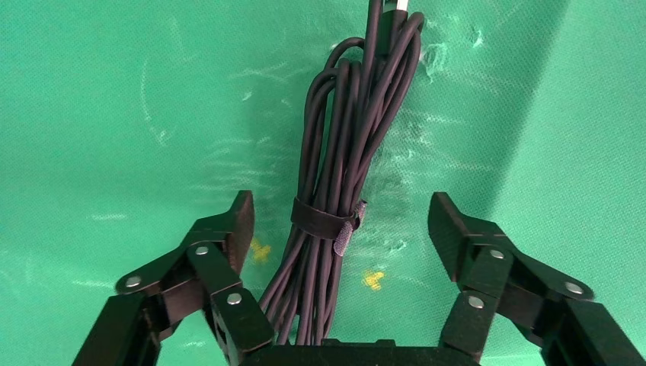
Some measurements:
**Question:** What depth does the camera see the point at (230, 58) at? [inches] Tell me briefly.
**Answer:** The point at (230, 58) is at a depth of 6.1 inches.

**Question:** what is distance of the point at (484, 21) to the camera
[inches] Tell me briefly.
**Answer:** The point at (484, 21) has a depth from the camera of 5.7 inches.

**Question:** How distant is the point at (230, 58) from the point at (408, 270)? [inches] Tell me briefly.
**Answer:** The straight-line distance between the point at (408, 270) and the point at (230, 58) is 5.4 inches.

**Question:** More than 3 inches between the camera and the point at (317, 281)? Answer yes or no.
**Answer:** yes

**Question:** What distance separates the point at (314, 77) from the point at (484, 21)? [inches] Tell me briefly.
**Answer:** The point at (484, 21) lies at a distance from the point at (314, 77) of about 3.1 inches.

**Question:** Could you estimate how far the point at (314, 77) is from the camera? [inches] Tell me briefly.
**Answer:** Along the camera's viewing axis, the point at (314, 77) is 6.1 inches out.

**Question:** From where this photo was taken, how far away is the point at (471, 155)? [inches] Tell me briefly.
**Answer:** The depth of the point at (471, 155) is 6.3 inches.

